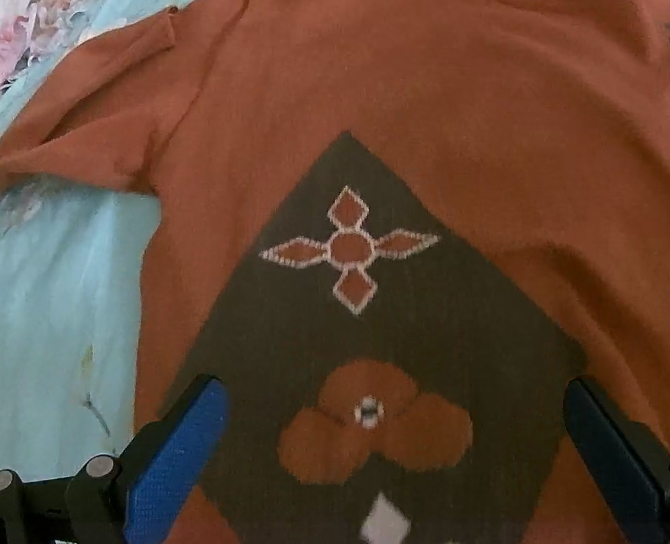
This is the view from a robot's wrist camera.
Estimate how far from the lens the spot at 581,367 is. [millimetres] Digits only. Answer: 136
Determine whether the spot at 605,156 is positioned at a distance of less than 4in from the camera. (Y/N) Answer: N
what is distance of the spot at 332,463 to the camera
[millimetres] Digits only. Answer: 139
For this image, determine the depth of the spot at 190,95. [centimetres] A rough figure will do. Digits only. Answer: 22
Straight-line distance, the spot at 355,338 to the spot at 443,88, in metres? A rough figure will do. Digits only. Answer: 0.14
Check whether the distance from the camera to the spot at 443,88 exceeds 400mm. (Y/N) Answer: N
